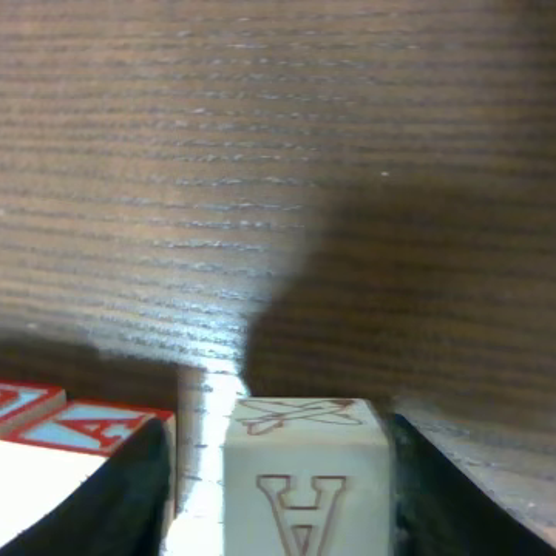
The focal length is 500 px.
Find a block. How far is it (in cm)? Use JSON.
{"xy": [308, 448], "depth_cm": 8.2}
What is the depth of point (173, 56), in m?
0.121
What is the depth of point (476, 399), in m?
0.111
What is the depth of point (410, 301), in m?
0.113
